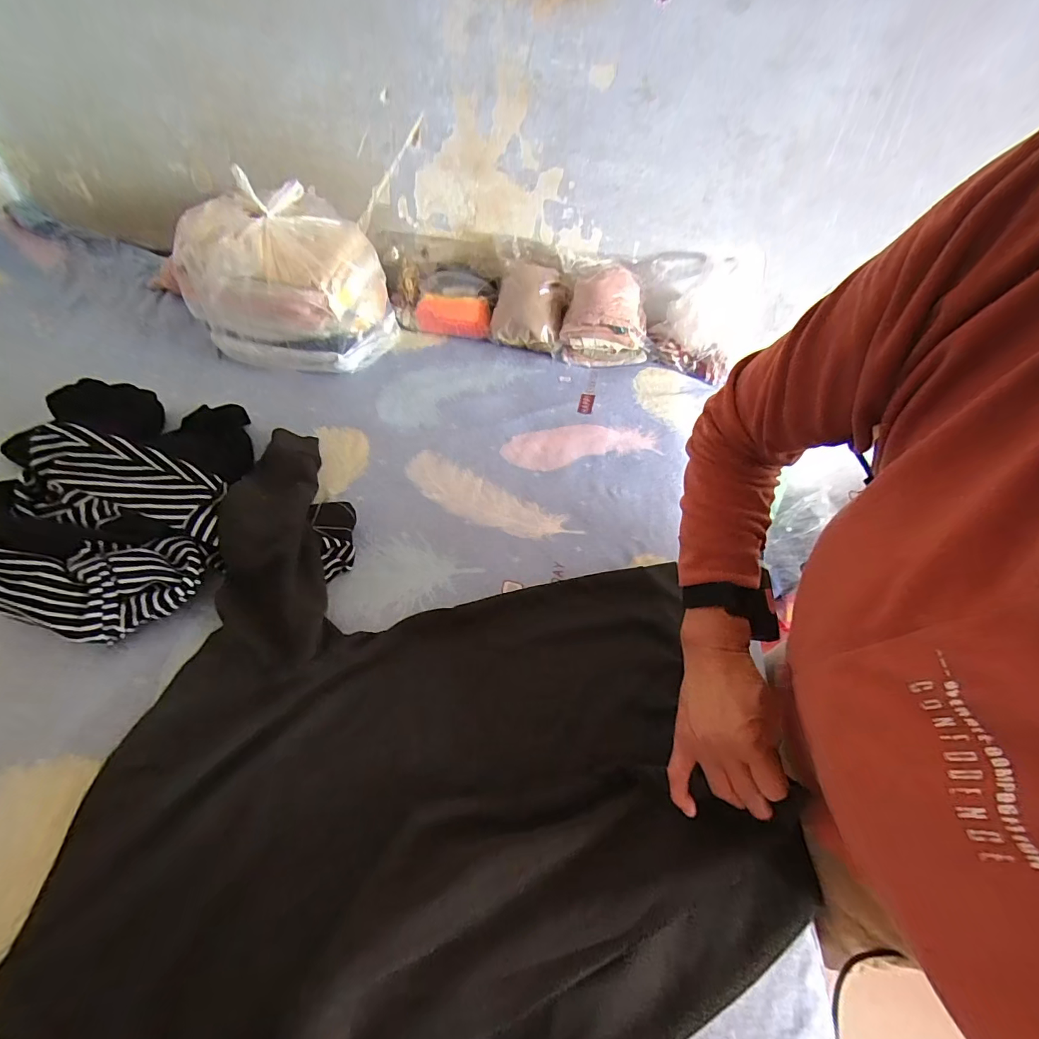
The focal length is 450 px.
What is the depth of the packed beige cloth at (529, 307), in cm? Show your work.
Opposite edges: (539, 264), (517, 348)
Actual span ~ 20.0 cm
Span in the image = sqrt((539 - 517)**2 + (348 - 264)**2) = 87 px
Distance = focal length * actual span / span in the image = 450 * 20.0 / 87 = 103.4 cm
